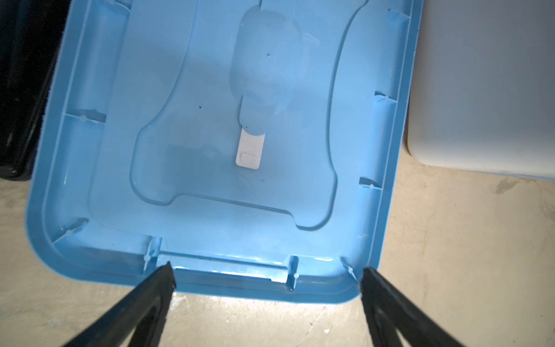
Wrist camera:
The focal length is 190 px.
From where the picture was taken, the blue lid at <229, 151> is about 15 cm away.
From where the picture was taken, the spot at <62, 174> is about 13 cm away.
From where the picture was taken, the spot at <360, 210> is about 17 cm away.
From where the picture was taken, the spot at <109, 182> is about 13 cm away.
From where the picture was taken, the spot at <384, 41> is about 18 cm away.
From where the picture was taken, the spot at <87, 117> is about 13 cm away.
